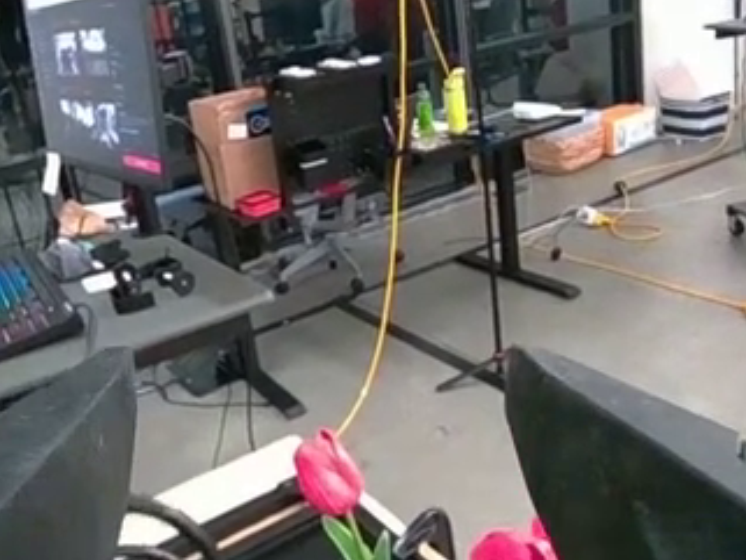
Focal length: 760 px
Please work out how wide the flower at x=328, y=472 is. Close to 36 mm.
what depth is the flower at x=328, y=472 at About 440 mm.
